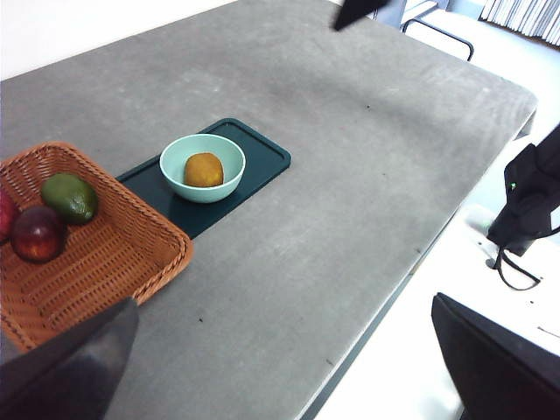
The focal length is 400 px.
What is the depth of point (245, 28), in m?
0.984
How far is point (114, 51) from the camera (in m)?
0.851
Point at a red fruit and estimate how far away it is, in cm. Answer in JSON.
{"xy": [37, 233], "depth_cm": 45.9}
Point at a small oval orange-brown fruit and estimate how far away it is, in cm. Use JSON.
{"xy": [202, 168], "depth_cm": 57.4}
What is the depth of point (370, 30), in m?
1.048
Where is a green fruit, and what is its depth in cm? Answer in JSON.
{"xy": [69, 197], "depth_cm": 50.1}
